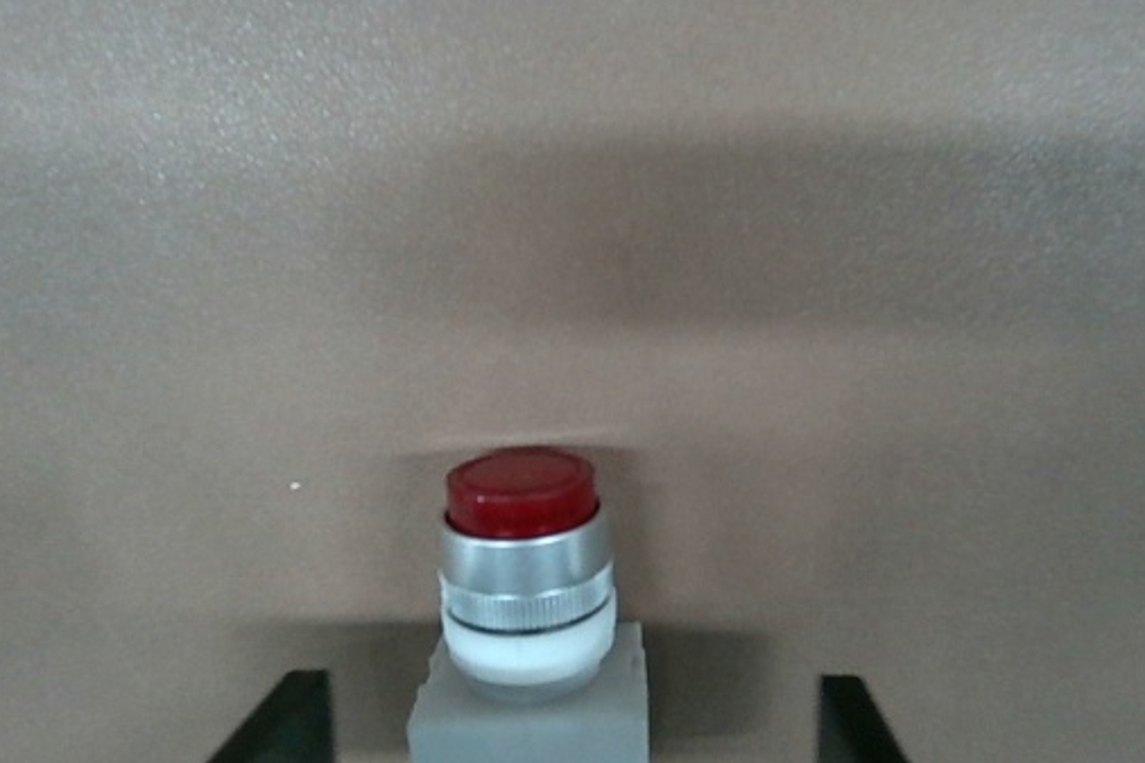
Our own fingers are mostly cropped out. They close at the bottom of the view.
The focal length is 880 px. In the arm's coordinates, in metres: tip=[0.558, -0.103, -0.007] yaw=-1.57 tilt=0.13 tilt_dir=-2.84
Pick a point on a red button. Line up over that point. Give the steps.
Red button: at (523, 684)
Going straight down, the gripper lands at: (574, 728)
Gap right in the picture ≈ -0.007 m
Gap up in the picture ≈ 0.025 m
Picture right, in the arm's axes = (cos(yaw), sin(yaw)) = (cos(-1.57), sin(-1.57)) = (0.001, -1.000)
Picture up, in the arm's axes = (-sin(yaw), cos(yaw)) = (1.000, 0.001)
Move = gap right × picture right + gap up × picture up = -0.007 × (0.001, -1.000) + 0.025 × (1.000, 0.001) = (0.025, 0.007) m
New position = tip + move = (0.558, -0.103) + (0.025, 0.007) = (0.583, -0.096) m
Length of the move = √(0.025² + 0.007²) = 0.026 m
Lined up already (within 0.02 m)? 0.026 ≥ 0.02, so no
